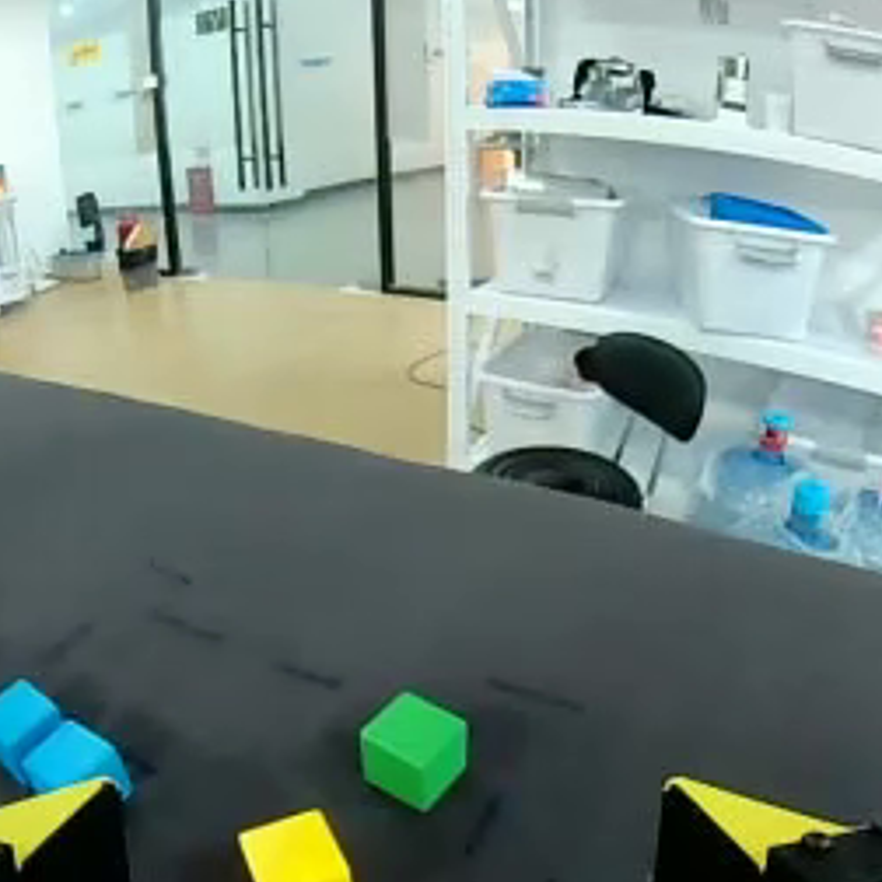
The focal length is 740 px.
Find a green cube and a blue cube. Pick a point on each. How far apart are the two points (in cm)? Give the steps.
Green cube: at (414, 740), depth ≈ 26.9 cm
Blue cube: at (19, 715), depth ≈ 27.5 cm
Difference in the image plane ≈ 16.7 cm
Depth difference = 27.5 - 26.9 = 0.6 cm
Straight-line distance = √(difference in the image plane² + depth difference²) = √(16.7² + 0.6²) = 16.7 cm
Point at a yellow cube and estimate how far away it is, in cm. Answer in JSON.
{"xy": [299, 869], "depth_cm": 22.0}
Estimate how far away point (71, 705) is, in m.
0.320
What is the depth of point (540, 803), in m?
0.276
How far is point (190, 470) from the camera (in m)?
0.516
